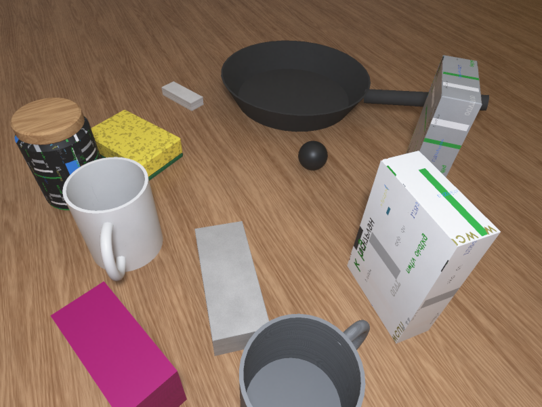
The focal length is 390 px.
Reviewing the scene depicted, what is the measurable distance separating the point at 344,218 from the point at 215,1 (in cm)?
72.8

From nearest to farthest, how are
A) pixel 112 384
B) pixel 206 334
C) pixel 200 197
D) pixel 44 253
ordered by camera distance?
pixel 112 384, pixel 206 334, pixel 44 253, pixel 200 197

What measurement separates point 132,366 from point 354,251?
23.3 cm

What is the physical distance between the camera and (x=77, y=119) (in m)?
0.409

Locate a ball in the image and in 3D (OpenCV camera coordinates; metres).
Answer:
(312, 155), at (0.054, -0.062, 0.510)

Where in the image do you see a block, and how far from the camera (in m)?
[118, 352], 0.293 m

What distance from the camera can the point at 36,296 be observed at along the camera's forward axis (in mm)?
390

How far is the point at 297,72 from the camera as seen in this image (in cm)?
71.6

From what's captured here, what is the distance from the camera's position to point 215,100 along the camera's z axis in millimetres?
648

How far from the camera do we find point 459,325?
0.388 meters

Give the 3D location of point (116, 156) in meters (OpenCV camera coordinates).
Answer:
(-0.200, -0.061, 0.506)

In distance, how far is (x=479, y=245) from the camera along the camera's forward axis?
27.6 centimetres

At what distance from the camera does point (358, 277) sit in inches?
16.20

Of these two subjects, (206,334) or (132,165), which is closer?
(206,334)

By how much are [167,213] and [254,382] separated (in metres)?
0.225

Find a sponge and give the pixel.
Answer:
(137, 142)

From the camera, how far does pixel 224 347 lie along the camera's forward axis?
0.349 metres

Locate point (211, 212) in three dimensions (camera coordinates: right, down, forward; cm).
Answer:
(-7.3, 1.1, 47.7)

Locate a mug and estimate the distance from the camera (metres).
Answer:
(303, 364), 0.351 metres

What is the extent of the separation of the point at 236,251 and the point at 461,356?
0.770 feet

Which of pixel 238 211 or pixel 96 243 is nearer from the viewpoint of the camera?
pixel 96 243
